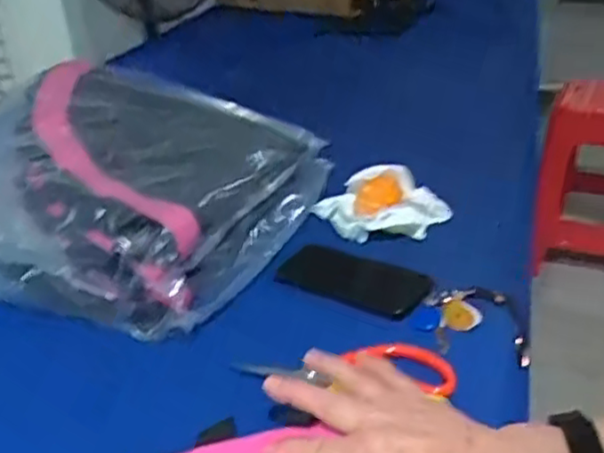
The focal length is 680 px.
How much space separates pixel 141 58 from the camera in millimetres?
1557

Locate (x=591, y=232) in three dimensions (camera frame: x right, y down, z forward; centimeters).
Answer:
(87.3, 1.9, 203.1)

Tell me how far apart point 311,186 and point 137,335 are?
1.293 feet

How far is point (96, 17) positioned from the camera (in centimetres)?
171.8

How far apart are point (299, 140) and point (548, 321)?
1.32m

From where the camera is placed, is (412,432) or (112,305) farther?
(112,305)

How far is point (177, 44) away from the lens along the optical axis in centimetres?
147.6

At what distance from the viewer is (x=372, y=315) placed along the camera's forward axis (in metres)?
0.69

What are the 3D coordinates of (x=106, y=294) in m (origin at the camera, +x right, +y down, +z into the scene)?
(-0.194, 0.067, 0.684)

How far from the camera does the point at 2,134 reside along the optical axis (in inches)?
32.08

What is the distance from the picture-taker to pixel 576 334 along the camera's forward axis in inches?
79.38

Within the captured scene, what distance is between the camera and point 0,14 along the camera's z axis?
1881 millimetres

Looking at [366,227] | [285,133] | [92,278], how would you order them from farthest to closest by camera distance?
1. [285,133]
2. [366,227]
3. [92,278]

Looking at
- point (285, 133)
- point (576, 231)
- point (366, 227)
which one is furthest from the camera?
point (576, 231)

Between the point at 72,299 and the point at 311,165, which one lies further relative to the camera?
the point at 311,165

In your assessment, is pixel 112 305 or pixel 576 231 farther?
pixel 576 231

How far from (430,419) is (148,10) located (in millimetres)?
1681

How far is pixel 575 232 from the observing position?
6.682ft

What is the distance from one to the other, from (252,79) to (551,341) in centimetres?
119.4

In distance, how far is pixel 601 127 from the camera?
164.7 centimetres

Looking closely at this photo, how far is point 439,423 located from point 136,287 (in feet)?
1.12

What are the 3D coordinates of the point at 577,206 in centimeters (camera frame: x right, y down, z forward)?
(87.0, -6.1, 212.4)

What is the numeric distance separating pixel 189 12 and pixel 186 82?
397 millimetres
